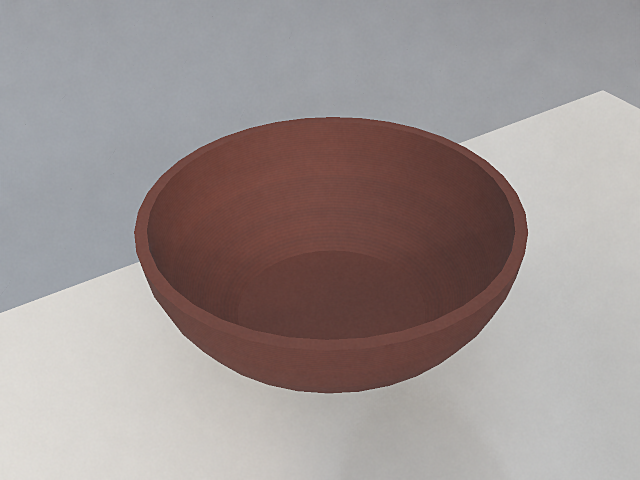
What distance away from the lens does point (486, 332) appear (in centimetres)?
22.2

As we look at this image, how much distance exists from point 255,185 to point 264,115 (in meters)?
1.532

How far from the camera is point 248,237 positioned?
0.785ft

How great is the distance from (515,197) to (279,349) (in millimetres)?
77

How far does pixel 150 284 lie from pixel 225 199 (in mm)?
54

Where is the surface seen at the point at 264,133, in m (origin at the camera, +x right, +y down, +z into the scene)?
(-0.016, -0.030, 0.238)

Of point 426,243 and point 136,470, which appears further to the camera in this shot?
point 426,243

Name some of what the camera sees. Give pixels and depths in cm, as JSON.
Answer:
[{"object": "bowl", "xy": [331, 250], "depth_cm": 24.4}]

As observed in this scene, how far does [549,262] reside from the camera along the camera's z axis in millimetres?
245

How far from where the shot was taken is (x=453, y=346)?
0.181 metres

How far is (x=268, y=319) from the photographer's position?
22.1 cm

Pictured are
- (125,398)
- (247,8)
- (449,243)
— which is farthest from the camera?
(247,8)

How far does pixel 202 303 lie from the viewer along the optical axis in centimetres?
21.6

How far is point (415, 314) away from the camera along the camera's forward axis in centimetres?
22.2

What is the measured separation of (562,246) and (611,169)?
0.049m

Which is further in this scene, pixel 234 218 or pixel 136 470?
pixel 234 218

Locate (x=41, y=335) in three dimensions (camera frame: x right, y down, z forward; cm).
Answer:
(-7.4, 2.5, 22.4)

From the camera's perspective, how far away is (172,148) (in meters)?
1.652
